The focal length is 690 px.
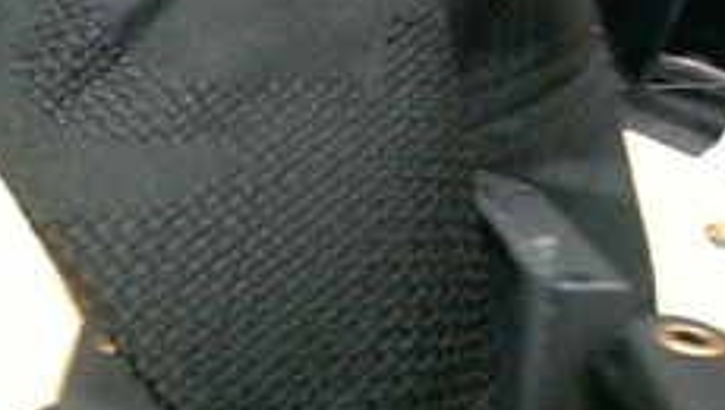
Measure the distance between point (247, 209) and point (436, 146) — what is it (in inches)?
1.07

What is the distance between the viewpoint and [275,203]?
0.280 ft

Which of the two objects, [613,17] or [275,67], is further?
[613,17]

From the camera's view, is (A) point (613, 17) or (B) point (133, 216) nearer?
(B) point (133, 216)

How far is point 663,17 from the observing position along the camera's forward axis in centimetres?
174.9

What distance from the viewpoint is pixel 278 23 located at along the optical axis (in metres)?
0.090

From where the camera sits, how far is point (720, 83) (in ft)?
6.968

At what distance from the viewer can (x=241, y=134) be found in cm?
8.7

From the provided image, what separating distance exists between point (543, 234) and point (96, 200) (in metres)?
0.056

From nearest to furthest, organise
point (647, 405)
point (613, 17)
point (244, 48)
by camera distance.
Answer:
point (647, 405) → point (244, 48) → point (613, 17)

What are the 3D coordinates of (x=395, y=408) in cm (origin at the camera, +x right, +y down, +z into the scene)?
(0.4, 2.5, 8.6)

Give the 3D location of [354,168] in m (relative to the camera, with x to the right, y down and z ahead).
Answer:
(-0.001, -0.005, 0.089)

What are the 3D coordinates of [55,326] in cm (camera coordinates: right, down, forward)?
(-16.9, 6.7, 36.2)

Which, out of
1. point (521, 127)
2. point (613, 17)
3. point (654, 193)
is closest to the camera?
point (521, 127)

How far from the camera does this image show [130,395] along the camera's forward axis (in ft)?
0.210

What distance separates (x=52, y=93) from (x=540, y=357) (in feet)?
0.222

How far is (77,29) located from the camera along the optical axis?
86mm

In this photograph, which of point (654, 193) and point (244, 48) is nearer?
point (244, 48)

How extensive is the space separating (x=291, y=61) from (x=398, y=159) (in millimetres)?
19

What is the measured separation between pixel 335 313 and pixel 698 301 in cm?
42.3

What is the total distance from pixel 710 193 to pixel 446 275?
52.4 centimetres

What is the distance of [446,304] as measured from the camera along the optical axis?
0.091 metres

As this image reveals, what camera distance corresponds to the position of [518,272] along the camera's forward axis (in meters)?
0.082
